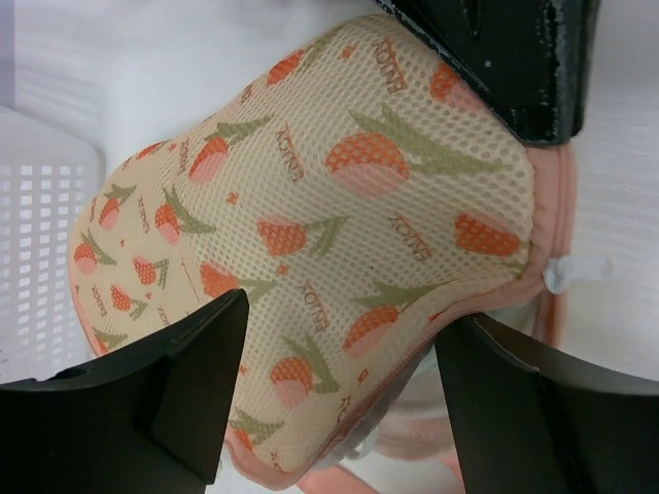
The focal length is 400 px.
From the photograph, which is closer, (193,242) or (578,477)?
(578,477)

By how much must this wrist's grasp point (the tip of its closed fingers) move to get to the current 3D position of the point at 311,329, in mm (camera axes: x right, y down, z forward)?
(-10, 14, 12)

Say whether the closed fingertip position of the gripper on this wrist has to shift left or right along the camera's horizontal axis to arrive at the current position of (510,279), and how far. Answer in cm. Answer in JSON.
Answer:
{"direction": "right", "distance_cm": 5.2}

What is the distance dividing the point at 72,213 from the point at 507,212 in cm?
32.8

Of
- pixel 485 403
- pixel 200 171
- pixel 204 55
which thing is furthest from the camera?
pixel 204 55

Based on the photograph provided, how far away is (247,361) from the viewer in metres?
0.182

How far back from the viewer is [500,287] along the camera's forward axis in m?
0.121

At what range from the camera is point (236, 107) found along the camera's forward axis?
18.3cm

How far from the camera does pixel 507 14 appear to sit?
9.7cm

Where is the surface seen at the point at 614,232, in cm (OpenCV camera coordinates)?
(9.6, -0.5, 13.7)

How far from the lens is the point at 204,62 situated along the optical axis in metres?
0.247

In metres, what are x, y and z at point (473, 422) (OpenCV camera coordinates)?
(0.035, 0.044, 0.101)

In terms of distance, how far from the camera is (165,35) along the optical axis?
267 millimetres

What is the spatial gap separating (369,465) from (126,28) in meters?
0.335

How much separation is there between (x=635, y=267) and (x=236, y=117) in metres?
0.166

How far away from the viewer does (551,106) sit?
101 mm

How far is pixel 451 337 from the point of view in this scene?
12.1 centimetres

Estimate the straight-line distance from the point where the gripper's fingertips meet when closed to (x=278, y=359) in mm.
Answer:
44

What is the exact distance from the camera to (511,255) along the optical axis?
4.66 inches

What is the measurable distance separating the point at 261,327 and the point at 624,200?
146 millimetres

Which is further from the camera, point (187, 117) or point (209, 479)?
point (187, 117)

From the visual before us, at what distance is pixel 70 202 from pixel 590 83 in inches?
13.62

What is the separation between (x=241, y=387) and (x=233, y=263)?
0.058 meters

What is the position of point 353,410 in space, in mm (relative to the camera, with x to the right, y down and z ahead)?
(7, 61, 149)

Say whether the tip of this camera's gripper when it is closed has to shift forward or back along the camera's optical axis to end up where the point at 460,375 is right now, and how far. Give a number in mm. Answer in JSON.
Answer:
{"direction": "back", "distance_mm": 38}

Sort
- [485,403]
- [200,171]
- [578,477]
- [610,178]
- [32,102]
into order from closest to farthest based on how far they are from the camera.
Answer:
[578,477]
[485,403]
[610,178]
[200,171]
[32,102]

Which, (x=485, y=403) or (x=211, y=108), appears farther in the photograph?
(x=211, y=108)
